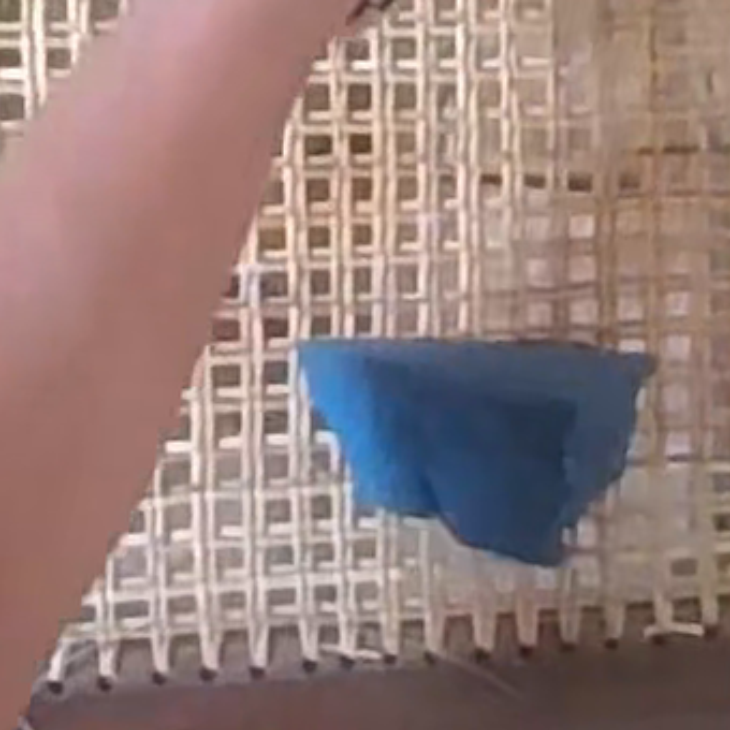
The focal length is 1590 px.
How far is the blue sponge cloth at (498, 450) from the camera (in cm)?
49.5
